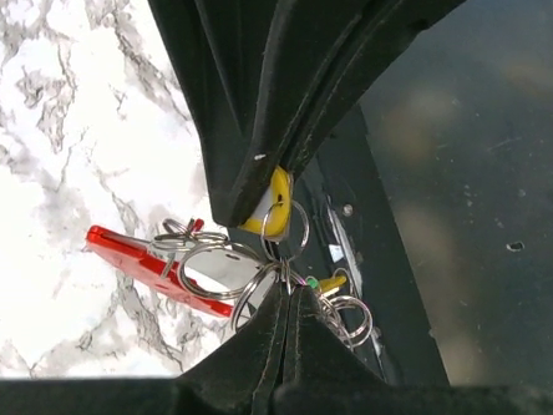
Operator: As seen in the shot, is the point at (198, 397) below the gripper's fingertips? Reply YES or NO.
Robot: YES
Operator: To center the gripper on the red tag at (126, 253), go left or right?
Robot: left
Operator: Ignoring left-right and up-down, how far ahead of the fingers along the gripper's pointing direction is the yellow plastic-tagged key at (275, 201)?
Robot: approximately 0.015 m
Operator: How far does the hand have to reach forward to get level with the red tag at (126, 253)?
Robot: approximately 0.020 m
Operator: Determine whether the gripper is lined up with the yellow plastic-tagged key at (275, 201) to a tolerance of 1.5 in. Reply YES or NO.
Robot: YES
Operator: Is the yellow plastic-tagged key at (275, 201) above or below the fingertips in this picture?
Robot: above
